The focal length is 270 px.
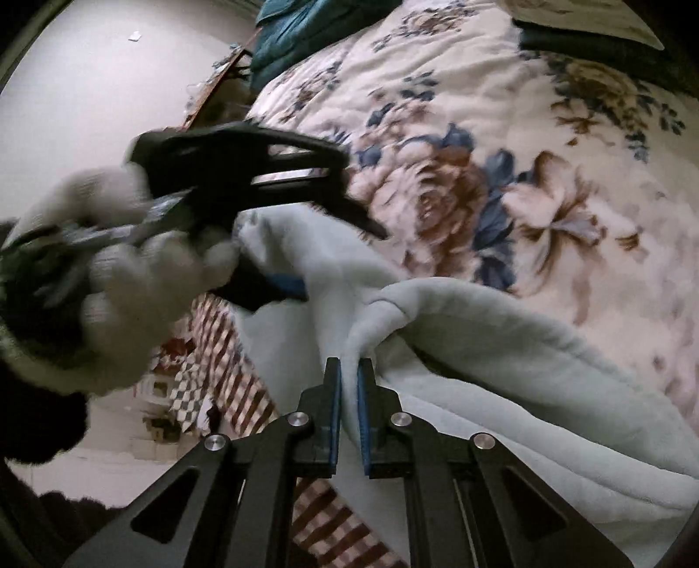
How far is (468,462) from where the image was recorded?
0.06m

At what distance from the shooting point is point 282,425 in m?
0.07

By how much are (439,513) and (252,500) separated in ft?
0.13

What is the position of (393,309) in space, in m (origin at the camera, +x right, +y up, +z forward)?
(0.019, -0.006, 0.117)

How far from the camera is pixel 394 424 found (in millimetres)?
69

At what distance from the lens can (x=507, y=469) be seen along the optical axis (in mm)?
48

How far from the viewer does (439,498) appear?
4.1cm

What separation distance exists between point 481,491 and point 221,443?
68mm

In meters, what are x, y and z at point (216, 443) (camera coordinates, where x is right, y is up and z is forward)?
(-0.036, -0.040, 0.057)

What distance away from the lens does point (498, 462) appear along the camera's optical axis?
0.05 m

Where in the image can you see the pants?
(502, 349)

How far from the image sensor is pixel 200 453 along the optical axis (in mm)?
52

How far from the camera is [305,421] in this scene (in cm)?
6.9

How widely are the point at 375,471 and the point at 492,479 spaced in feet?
0.10

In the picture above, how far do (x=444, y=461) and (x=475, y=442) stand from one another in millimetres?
13

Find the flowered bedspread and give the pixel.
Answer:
[502,153]

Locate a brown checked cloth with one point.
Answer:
(231,362)
